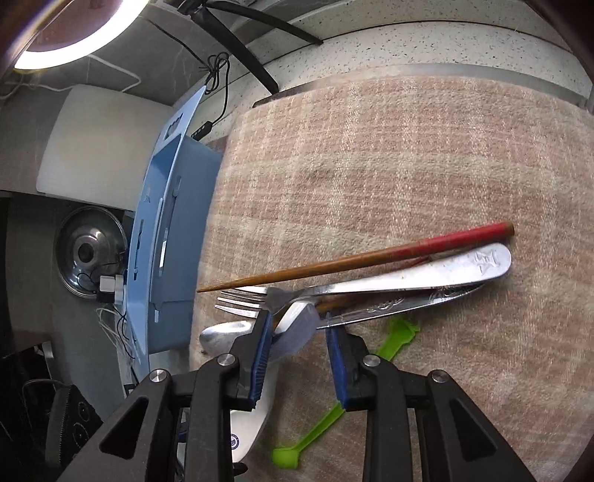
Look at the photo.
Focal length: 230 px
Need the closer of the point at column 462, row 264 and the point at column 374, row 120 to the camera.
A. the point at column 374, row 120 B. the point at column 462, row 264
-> B
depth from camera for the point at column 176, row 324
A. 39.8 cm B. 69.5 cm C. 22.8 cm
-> C
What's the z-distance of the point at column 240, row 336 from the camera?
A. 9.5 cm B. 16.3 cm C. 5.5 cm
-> A
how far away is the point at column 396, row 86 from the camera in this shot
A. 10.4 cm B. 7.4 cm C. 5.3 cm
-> A
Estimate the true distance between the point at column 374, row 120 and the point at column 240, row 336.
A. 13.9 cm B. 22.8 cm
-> A
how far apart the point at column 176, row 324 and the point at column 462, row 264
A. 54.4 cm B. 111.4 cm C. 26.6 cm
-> C
